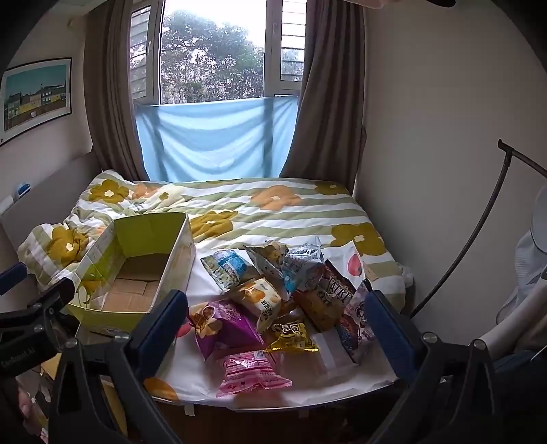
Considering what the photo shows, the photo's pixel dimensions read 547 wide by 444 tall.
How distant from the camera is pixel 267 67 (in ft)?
4.042

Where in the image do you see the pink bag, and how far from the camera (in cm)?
(251,372), 26.8 cm

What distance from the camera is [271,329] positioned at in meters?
0.370

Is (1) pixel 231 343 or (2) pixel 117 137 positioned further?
(2) pixel 117 137

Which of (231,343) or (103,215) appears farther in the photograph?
(103,215)

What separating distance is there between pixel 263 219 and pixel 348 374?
0.850 m

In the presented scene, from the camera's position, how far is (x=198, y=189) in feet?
4.237

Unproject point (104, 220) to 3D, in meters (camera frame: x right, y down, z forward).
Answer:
(-0.982, -0.069, 0.919)

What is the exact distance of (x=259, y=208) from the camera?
3.744 ft

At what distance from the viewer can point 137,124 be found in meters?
1.312

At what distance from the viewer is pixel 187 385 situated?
10.68 inches

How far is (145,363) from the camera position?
0.062 metres

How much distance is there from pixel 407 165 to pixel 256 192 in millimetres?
884

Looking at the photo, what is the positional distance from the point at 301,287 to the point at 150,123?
1.753m

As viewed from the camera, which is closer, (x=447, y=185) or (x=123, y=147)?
(x=447, y=185)

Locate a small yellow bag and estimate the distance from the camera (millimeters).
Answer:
(291, 336), 339 millimeters

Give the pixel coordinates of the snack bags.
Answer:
(284, 297)

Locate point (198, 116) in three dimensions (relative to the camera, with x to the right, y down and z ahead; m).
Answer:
(-0.597, -0.908, 1.381)

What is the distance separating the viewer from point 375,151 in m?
1.169

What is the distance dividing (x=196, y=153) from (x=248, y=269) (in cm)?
144.0

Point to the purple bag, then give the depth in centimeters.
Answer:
(226, 324), 33.2 centimeters
